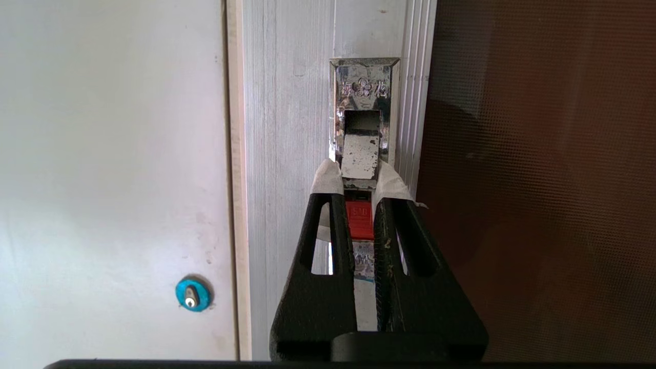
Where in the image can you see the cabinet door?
[537, 180]

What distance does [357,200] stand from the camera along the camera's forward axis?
0.136m

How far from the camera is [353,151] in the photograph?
13.1 cm

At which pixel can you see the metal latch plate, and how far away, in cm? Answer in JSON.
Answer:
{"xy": [364, 118], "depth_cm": 13.5}
